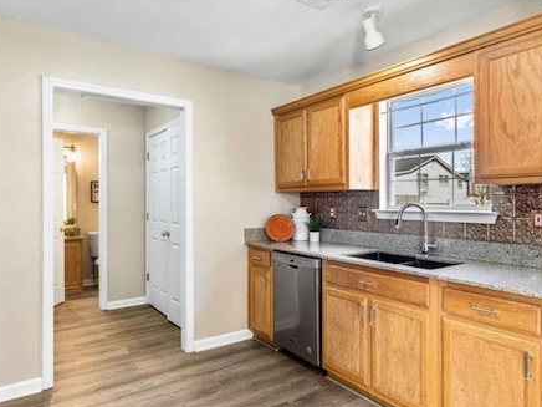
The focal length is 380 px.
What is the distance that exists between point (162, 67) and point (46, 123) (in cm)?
100

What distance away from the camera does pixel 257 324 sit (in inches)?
140

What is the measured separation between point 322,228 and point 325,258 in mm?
991

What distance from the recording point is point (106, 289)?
471 centimetres

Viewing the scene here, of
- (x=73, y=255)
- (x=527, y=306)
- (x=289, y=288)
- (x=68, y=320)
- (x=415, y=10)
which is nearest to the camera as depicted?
(x=527, y=306)

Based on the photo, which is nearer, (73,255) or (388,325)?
(388,325)

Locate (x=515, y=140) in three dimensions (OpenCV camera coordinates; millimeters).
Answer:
(1299, -337, 1930)

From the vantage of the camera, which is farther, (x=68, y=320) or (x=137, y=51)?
(x=68, y=320)

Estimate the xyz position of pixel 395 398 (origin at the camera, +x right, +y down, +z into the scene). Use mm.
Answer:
(745, 1156, 2231)

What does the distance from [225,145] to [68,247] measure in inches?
131

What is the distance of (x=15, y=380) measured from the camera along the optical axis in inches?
106

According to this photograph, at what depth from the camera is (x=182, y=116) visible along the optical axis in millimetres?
3434

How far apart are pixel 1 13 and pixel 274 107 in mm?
2189

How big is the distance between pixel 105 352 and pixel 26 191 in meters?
1.53

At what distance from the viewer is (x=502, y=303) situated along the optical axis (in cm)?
171

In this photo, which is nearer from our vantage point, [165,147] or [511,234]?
[511,234]

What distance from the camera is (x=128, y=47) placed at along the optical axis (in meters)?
3.11

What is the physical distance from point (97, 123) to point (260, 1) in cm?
310

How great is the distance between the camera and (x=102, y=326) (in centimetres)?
409

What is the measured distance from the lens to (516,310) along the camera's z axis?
165cm

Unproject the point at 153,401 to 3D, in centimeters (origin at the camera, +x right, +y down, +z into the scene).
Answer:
(-76, 129, 257)

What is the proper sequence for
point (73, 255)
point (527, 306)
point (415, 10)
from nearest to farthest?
point (527, 306) < point (415, 10) < point (73, 255)

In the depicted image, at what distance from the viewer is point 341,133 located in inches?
119
